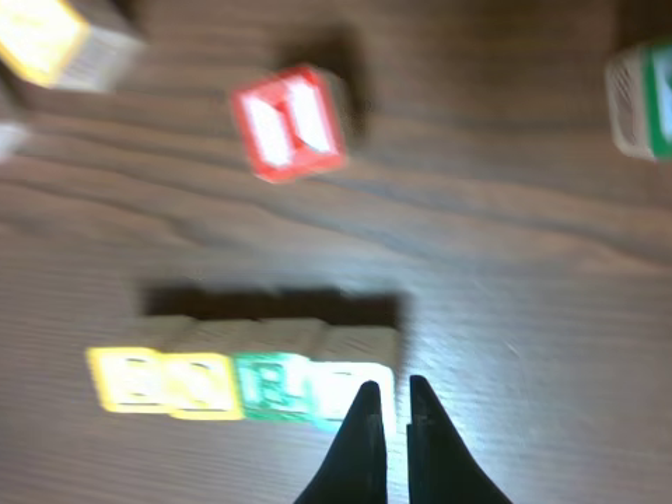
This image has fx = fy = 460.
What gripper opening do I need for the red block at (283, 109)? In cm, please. roughly 3.2 centimetres
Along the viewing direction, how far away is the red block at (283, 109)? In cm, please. roughly 14.3 centimetres
